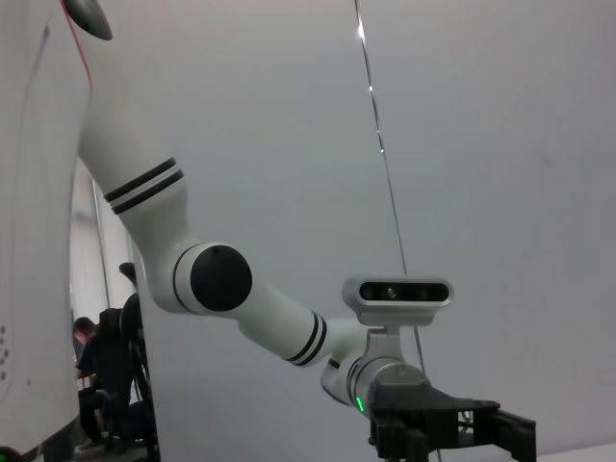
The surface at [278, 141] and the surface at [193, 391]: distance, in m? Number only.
0.386
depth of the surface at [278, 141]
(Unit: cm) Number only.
87.8
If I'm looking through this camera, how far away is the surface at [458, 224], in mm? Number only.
884
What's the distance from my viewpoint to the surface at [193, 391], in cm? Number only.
84.4
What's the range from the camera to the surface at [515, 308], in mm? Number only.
876
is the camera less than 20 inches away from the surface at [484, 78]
no
